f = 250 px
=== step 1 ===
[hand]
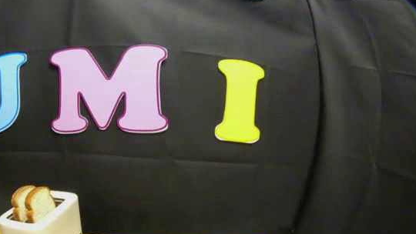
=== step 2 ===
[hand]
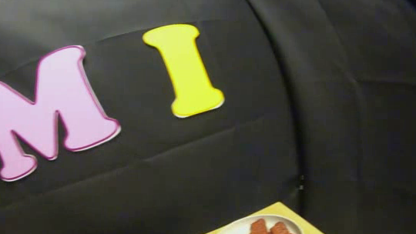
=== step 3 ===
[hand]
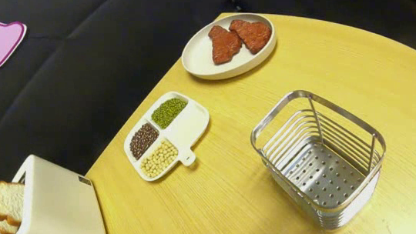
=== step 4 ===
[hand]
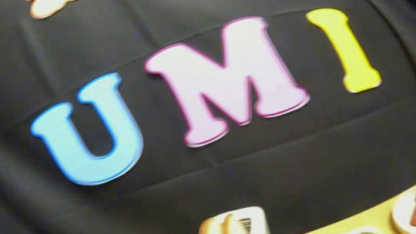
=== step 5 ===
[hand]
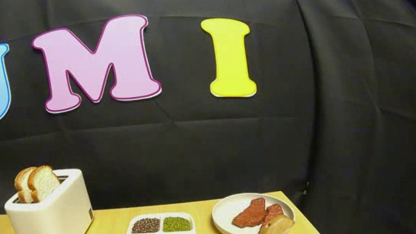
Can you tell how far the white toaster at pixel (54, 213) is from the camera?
About 366 mm.

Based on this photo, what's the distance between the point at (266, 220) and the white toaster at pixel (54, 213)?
About 457 mm.

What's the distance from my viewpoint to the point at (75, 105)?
About 656 mm.

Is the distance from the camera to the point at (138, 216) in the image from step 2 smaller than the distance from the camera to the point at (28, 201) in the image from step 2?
Nope.

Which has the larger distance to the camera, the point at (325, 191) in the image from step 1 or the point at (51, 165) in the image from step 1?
The point at (325, 191) in the image from step 1.

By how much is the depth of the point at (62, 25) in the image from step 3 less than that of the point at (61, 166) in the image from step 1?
134 mm.

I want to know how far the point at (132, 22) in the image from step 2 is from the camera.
About 661 mm.

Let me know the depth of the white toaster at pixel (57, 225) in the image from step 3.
About 265 mm.

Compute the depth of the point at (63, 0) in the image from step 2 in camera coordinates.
About 582 mm.

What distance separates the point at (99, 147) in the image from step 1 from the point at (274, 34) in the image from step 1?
About 812 mm.

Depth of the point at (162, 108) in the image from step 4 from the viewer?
About 648 mm.

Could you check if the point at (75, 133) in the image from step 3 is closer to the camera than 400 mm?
Nope.

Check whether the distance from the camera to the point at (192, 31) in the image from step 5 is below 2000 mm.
Yep.

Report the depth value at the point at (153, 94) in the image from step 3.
About 550 mm.

